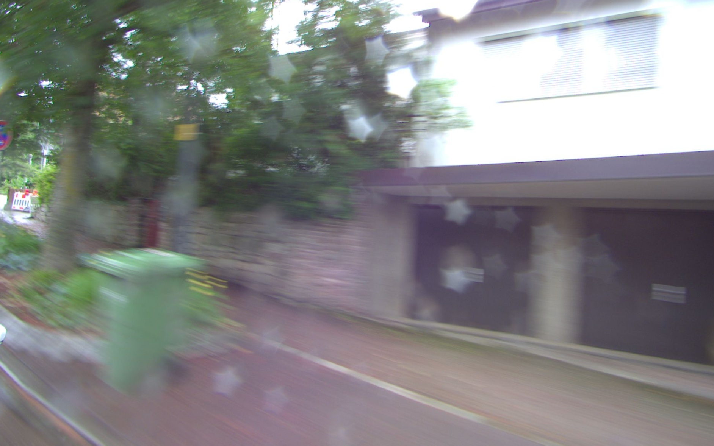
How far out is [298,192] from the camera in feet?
23.4

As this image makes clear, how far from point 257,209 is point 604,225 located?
6399 millimetres

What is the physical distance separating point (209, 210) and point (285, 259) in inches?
115

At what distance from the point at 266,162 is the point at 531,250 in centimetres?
539

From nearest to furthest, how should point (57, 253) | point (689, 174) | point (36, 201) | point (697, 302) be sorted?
point (689, 174) → point (57, 253) → point (697, 302) → point (36, 201)

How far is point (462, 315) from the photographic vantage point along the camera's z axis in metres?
7.24

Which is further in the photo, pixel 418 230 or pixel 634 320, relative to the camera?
pixel 418 230

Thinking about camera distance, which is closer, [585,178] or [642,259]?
[585,178]

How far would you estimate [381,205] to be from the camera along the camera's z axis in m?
7.88

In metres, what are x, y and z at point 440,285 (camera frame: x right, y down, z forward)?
(1.68, 1.21, 7.49)

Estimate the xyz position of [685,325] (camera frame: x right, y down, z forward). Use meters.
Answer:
(5.13, 1.54, 5.80)

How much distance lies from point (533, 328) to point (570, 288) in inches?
37.1

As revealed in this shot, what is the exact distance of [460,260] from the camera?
736 cm

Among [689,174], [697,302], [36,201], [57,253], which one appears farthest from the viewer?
[36,201]

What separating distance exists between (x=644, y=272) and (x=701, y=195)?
1.36 metres

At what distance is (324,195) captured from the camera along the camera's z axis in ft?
23.2

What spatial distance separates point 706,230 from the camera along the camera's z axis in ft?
19.1

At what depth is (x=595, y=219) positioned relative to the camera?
6.49 metres

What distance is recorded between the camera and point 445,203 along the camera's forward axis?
25.1 ft

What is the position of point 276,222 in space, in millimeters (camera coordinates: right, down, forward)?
(-1612, -20, 7439)

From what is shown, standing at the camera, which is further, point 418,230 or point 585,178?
point 418,230

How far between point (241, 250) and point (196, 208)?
202cm

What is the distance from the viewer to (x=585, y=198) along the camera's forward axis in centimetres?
656
